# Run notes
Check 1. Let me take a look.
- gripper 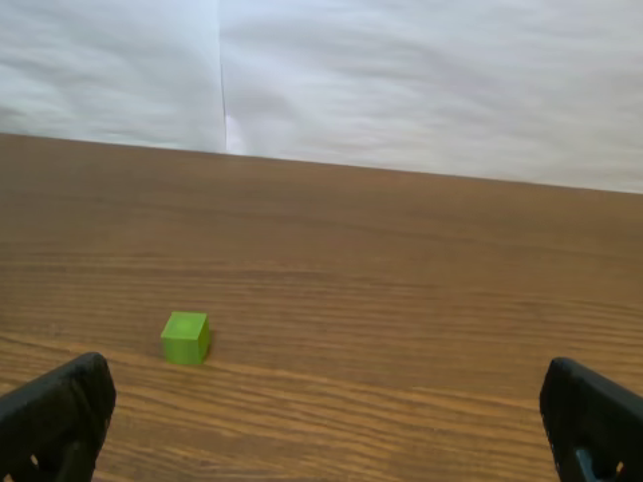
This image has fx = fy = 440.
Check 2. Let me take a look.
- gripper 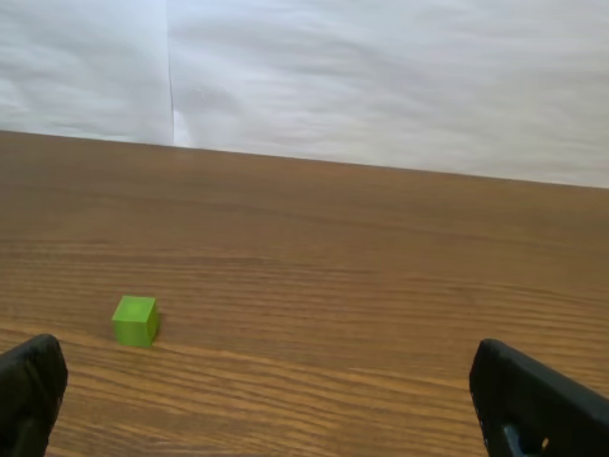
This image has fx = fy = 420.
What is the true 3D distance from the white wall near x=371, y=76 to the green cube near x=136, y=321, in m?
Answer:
0.443
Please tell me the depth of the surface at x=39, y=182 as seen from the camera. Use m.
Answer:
0.504
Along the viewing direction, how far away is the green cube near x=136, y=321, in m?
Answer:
0.294
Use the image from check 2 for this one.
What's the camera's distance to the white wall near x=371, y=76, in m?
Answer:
0.570
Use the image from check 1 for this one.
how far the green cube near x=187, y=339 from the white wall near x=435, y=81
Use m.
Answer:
0.443
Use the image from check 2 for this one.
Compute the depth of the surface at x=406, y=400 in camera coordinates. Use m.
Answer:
0.295
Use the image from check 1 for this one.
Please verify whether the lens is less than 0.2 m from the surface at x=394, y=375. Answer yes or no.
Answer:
no
